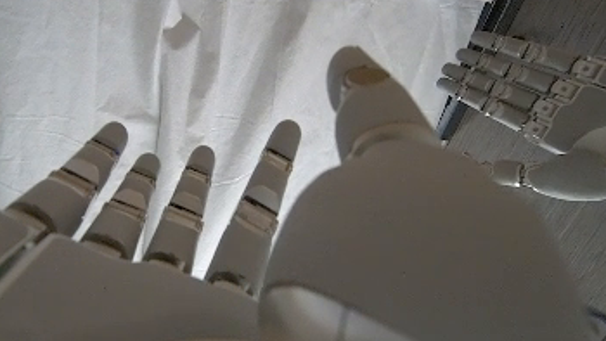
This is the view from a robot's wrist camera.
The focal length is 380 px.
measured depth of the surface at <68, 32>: 54.0 centimeters
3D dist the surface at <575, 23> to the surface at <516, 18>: 21.8 centimeters
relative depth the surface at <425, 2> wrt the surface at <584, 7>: -94.1 centimeters
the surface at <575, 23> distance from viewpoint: 193.2 centimeters
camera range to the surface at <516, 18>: 205.6 centimeters
